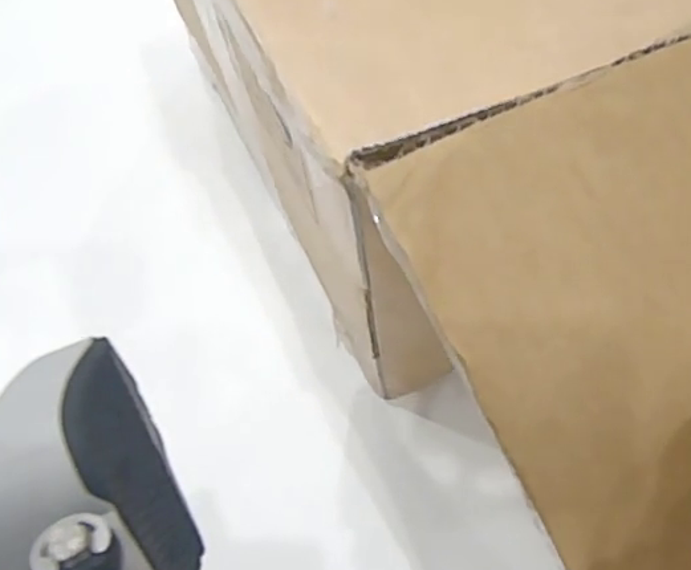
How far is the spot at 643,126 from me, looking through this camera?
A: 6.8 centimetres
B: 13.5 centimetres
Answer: B
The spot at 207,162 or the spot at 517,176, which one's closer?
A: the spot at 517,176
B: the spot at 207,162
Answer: A
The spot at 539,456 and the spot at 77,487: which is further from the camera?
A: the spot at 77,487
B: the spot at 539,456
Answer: B
